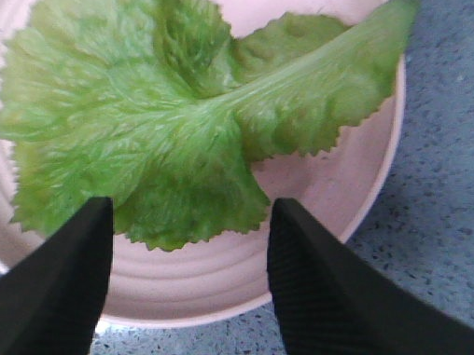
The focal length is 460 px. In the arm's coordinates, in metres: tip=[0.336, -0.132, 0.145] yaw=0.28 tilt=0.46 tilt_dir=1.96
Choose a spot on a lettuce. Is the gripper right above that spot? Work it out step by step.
Lettuce: pixel (136, 103)
Spot straight below the gripper: (198, 206)
Offset right in the image ≈ -0.026 m
Offset up in the image ≈ 0.041 m
Image right, in the arm's axes = (cos(yaw), sin(yaw)) = (cos(0.28), sin(0.28)) = (0.961, 0.276)
Image up, in the arm's axes = (-sin(yaw), cos(yaw)) = (-0.276, 0.961)
Move = offset right * image right + offset up * image up = -0.026 * (0.961, 0.276) + 0.041 * (-0.276, 0.961) = (-0.036, 0.032) m
New position = tip + move = (0.336, -0.132) + (-0.036, 0.032) = (0.300, -0.100) m
Length of the move = sqrt((-0.036)^2 + 0.032^2) = 0.048 m
Lined up (within 0.02 m)? 0.048 >= 0.02, so no
